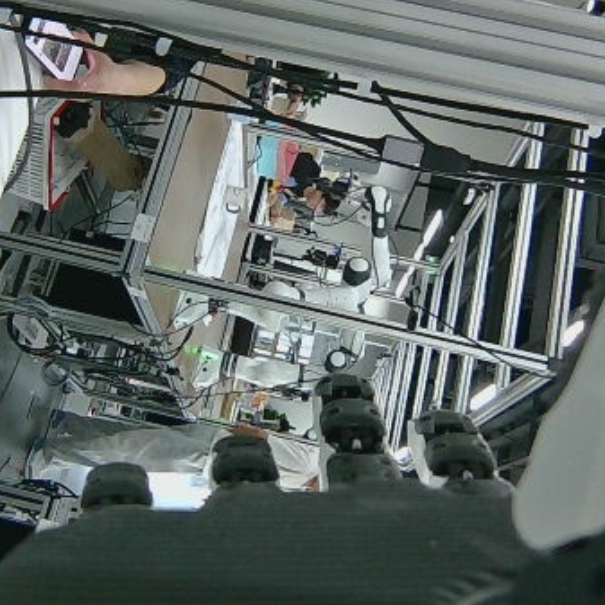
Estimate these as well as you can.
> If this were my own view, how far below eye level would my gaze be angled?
About 1°.
